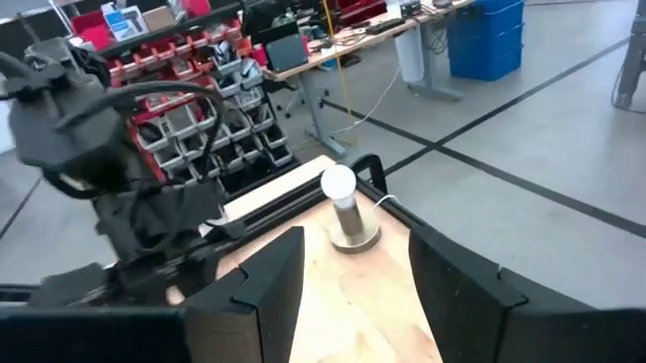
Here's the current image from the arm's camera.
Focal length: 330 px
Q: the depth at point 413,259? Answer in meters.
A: 0.10
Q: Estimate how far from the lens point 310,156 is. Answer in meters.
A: 2.73
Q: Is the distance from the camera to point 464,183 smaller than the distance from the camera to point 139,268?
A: No.
